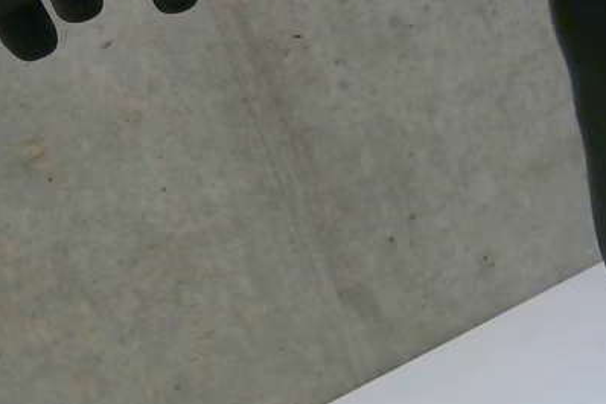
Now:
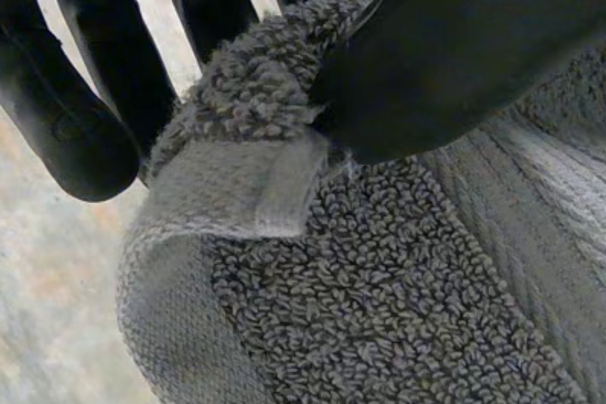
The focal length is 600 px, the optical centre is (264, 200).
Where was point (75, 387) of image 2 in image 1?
out of view
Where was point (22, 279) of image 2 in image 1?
out of view
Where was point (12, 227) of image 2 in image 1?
out of view
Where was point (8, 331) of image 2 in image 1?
out of view
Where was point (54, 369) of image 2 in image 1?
out of view
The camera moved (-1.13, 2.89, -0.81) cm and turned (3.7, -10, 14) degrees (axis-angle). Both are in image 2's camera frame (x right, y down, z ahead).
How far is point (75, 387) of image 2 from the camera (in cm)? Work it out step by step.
In image 1: out of view, so can't triangulate
Depth by eye ~ 66.9 cm
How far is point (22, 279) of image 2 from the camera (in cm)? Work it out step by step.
In image 1: out of view, so can't triangulate
Depth by eye ~ 67.5 cm
